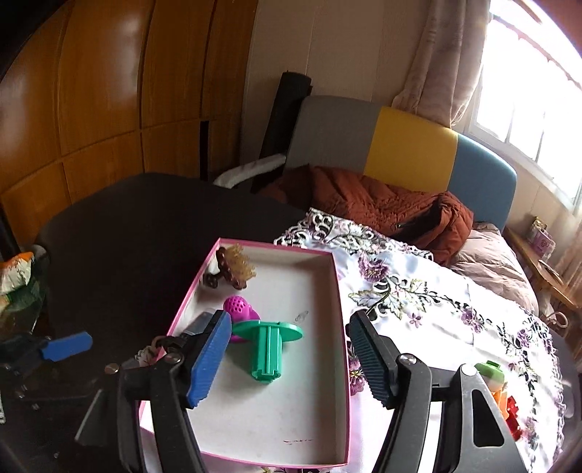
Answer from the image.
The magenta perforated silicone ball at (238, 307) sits 233 mm from the camera.
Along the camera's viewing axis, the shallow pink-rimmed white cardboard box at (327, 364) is 231 mm out.
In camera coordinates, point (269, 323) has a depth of 226 mm.
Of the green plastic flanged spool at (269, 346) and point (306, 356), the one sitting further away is point (306, 356).
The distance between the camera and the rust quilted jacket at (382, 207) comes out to 701 mm.
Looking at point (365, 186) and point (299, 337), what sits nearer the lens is point (299, 337).
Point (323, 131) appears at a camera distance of 911 mm.
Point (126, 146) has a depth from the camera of 674 mm.
